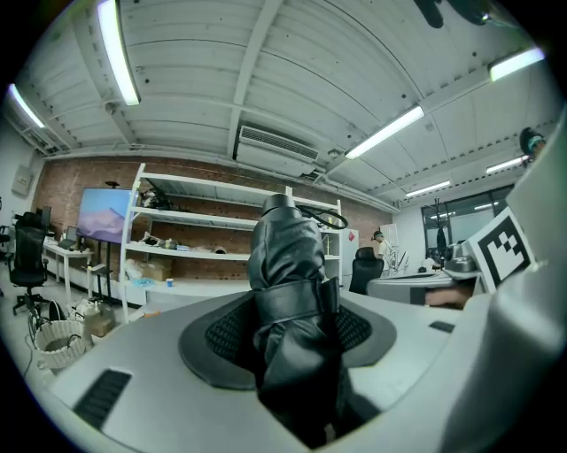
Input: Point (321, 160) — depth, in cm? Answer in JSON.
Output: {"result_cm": 243.2}
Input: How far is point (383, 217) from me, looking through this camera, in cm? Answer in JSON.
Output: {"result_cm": 408.9}
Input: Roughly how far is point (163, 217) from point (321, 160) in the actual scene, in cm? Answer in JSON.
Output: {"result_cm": 273.2}
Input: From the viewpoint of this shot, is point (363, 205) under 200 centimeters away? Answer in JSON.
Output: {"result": false}
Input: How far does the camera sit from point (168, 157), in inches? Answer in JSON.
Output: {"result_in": 65.4}
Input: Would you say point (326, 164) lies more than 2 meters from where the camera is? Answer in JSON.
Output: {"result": true}
